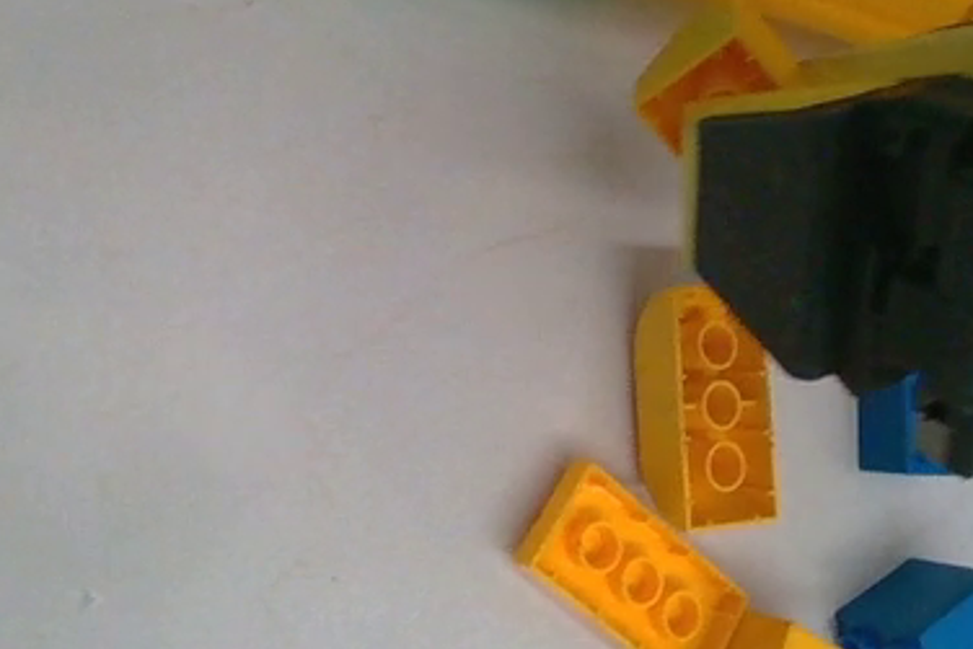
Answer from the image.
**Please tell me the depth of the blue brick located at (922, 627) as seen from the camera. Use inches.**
The blue brick located at (922, 627) has a depth from the camera of 11.2 inches.

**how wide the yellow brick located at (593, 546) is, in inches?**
To grasp the yellow brick located at (593, 546), the gripper must open about 1.2 inches.

